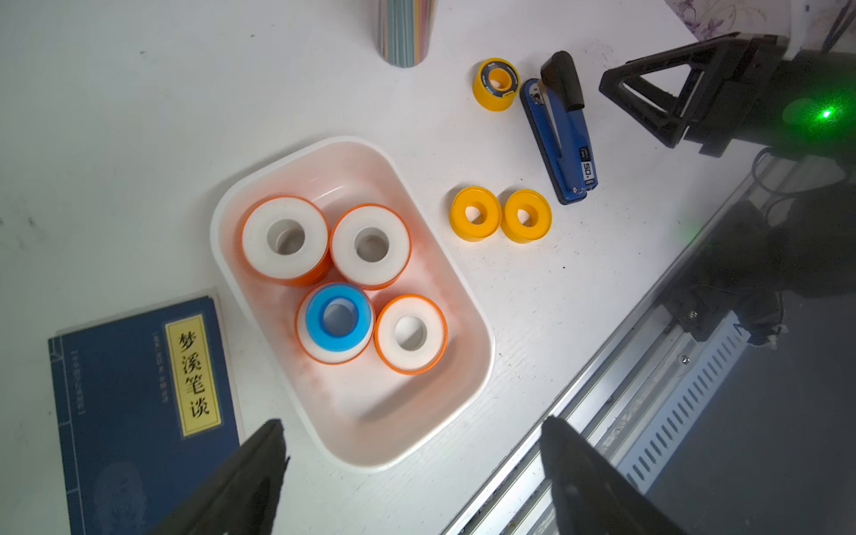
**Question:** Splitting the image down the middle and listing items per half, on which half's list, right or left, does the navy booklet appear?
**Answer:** left

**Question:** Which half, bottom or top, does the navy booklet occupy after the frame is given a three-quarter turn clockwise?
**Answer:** bottom

